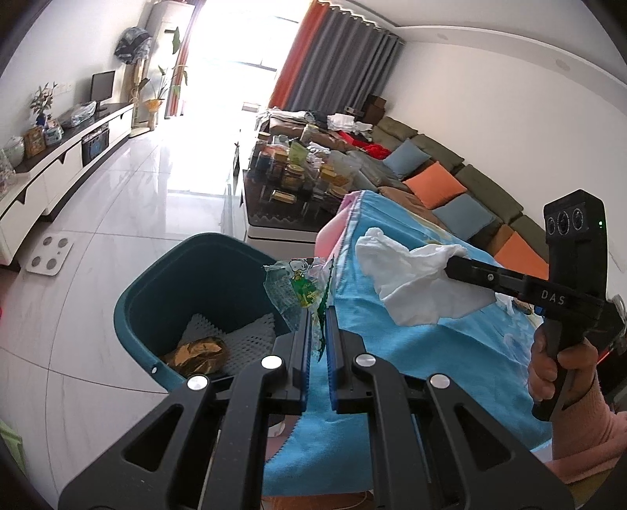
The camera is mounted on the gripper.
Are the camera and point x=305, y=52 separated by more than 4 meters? No.
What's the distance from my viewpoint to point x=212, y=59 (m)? 2.50
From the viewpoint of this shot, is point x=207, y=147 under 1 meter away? No.
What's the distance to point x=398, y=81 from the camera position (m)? 2.83
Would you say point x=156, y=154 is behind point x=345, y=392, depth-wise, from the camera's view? Yes.
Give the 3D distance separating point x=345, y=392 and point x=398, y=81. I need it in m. 4.05
